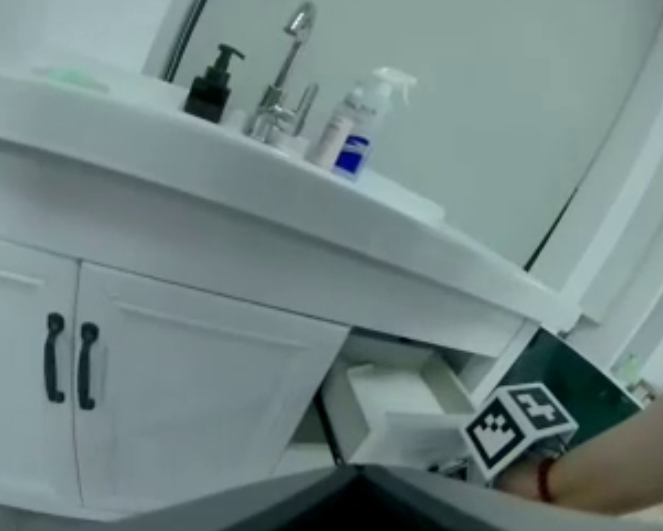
> I'd like the distance from the camera to the spot at (659, 212).
a: 93.4 cm b: 151.9 cm
b
> Which of the spot at (355, 399) and the spot at (465, 12) is the camera farther from?
a: the spot at (355, 399) b: the spot at (465, 12)
b
> How much is the distance from the spot at (562, 36) to the spot at (564, 56)?
a: 7.6 cm b: 4.0 cm
a
> Of the spot at (617, 285) and the spot at (562, 36), which is a longer way from the camera?
a: the spot at (617, 285) b: the spot at (562, 36)
a
> For this image, determine the depth of the spot at (564, 56).
a: 99.4 cm b: 50.5 cm
a
> Estimate depth: the spot at (441, 181).
a: 212.2 cm b: 403.3 cm c: 111.6 cm
c
